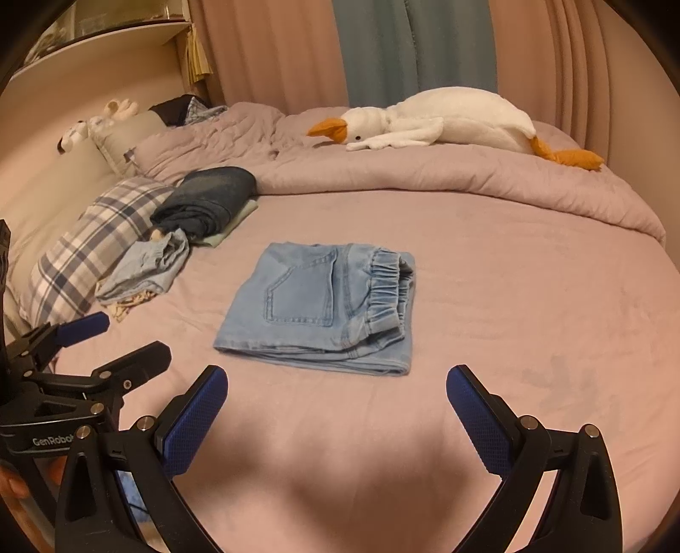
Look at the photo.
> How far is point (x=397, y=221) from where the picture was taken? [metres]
0.457 m from the camera.
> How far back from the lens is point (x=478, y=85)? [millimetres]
Around 807 mm.
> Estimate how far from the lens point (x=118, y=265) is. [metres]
About 0.477 m.
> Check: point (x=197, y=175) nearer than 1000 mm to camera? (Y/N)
Y
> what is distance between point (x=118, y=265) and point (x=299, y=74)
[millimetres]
That's roughly 1223 mm.
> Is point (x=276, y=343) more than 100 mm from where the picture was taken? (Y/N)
Y
